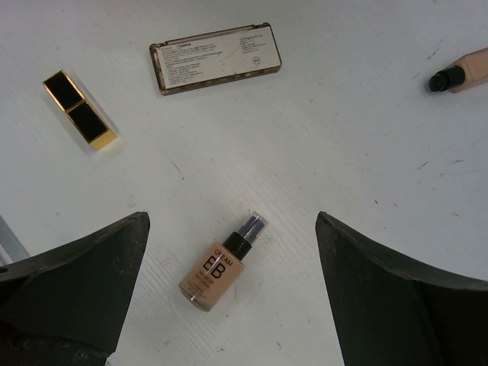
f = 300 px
Which is closer: the tan BB-cream bottle, the beige palette?
the tan BB-cream bottle

gripper aperture needed for the beige palette in inches?
about 2.1 in

Please, the length of the beige palette in inches?
about 5.0 in

